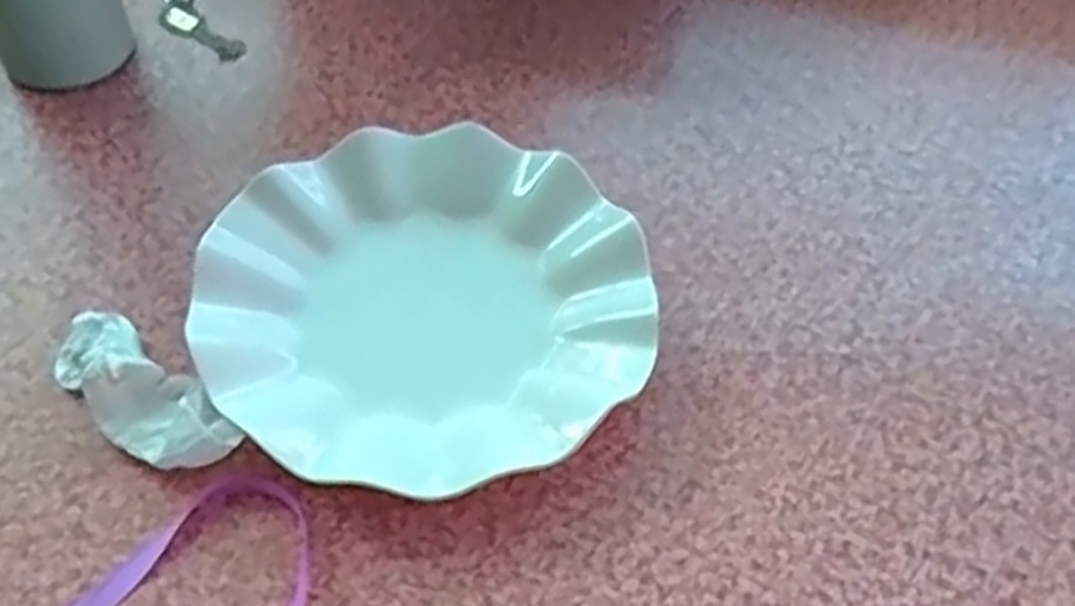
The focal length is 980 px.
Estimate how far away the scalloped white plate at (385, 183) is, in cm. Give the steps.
Opposite edges: (186, 316), (658, 316)
Real span ≈ 19.8 cm
Span in the image = 658 − 186 = 472 px
Depth = focal length × real span ÷ span in the image = 980 × 19.8 ÷ 472 = 41.1 cm
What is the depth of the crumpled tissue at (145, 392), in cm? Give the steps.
Opposite edges: (70, 323), (226, 456)
Real span ≈ 7.9 cm
Span in the image = √((226 − 70)² + (456 − 323)²) = 205 px
Depth = focal length × real span ÷ span in the image = 980 × 7.9 ÷ 205 = 37.8 cm
